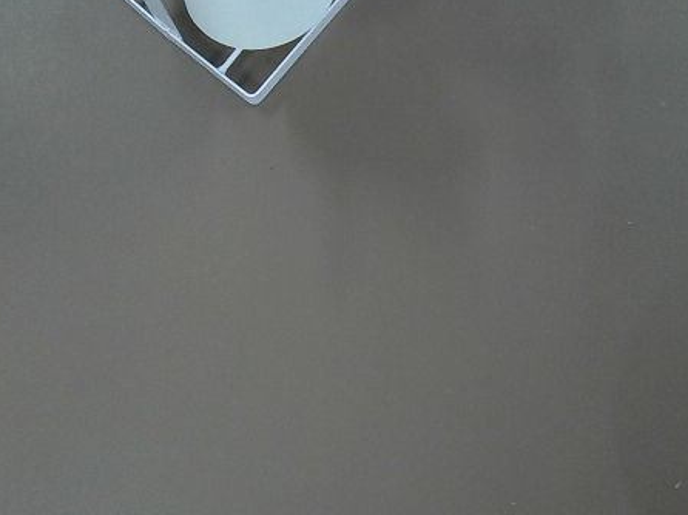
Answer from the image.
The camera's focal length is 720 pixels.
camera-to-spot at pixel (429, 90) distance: 0.42 metres
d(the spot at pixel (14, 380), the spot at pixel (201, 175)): 0.16 metres
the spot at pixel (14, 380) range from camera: 0.40 metres
